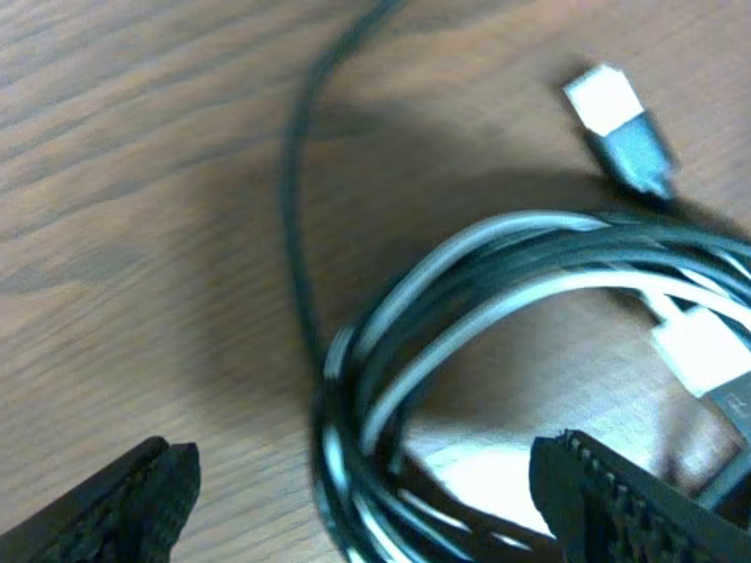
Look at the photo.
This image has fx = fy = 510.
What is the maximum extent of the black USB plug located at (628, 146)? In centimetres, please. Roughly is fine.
Approx. 4 cm
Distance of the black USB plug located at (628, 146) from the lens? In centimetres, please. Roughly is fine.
Approx. 13 cm
